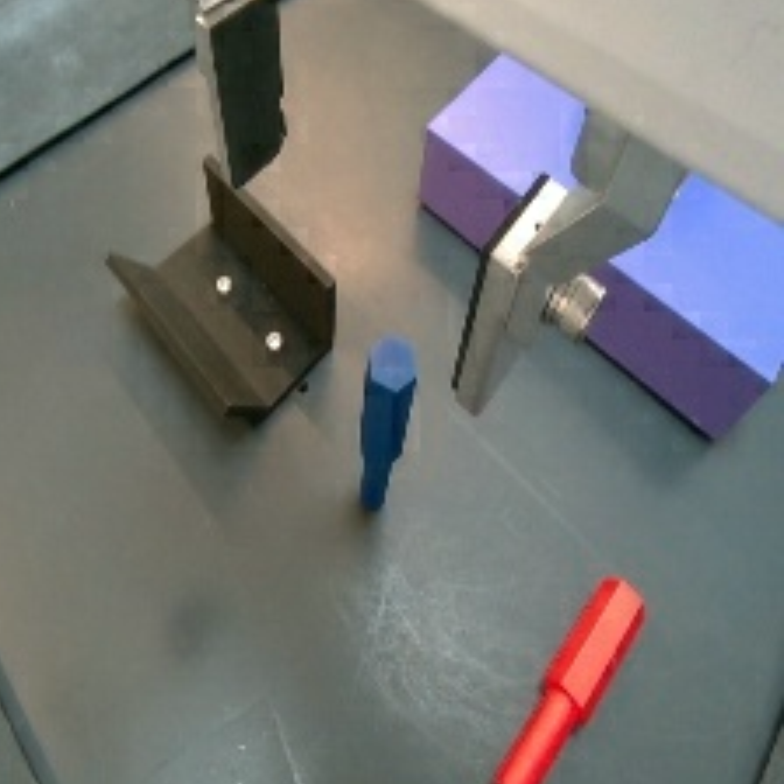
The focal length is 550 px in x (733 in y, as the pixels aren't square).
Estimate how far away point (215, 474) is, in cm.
32.1
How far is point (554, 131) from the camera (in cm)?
37.3
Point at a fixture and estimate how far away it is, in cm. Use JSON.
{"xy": [232, 306], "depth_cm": 36.6}
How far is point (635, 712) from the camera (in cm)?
26.6
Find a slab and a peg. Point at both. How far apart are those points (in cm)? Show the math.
Slab: pixel (708, 288), depth ~ 31.3 cm
Peg: pixel (386, 425), depth ~ 24.6 cm
Gap in the image plane ~ 20.2 cm
Depth gap = 31.3 - 24.6 = 6.7 cm
Distance = sqrt(gap in the image plane**2 + depth gap**2) = sqrt(20.2**2 + 6.7**2) = 21.3 cm
